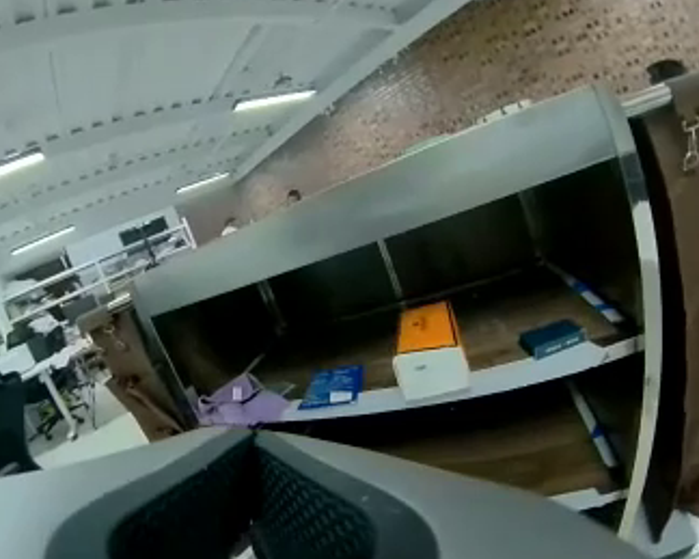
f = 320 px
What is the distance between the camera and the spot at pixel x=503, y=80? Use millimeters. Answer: Roughly 2885 mm
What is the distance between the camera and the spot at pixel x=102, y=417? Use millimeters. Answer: Roughly 2381 mm
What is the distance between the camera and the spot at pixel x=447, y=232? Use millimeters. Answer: Roughly 797 mm
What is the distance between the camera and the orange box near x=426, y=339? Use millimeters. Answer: Roughly 445 mm
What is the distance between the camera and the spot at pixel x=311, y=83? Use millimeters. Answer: Roughly 3883 mm
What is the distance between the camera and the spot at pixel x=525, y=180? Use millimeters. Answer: Roughly 337 mm
